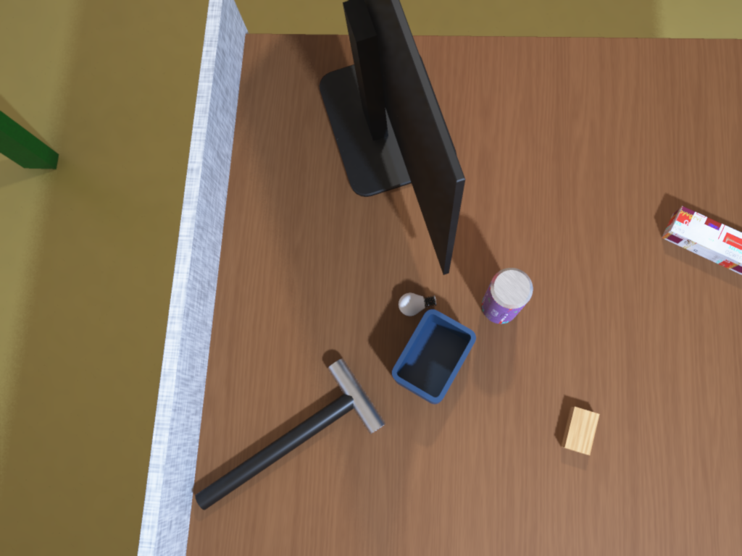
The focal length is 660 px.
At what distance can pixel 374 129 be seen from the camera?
98.4cm

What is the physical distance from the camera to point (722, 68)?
1.01 metres

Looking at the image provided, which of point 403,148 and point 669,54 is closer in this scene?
point 403,148

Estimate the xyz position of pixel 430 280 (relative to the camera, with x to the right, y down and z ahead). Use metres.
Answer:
(0.089, 0.004, 0.974)

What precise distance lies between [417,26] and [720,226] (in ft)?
4.59

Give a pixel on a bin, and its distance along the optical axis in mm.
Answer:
[433,356], 946 mm

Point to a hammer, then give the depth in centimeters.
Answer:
[299,434], 91.4 centimeters

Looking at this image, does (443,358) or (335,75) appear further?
(335,75)

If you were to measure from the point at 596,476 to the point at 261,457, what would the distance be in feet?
1.51

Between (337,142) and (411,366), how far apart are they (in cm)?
36.4

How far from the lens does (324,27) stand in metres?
2.10

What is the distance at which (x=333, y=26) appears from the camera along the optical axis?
2093 millimetres

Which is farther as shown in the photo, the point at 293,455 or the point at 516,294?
the point at 293,455

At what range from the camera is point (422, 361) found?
3.101 ft

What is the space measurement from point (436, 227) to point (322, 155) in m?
0.32

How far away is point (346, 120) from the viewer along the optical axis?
1.03m

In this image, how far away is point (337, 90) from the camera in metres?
1.04

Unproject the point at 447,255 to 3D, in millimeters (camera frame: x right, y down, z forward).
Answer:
(91, -27, 781)

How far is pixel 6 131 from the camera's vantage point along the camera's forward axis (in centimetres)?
180.6
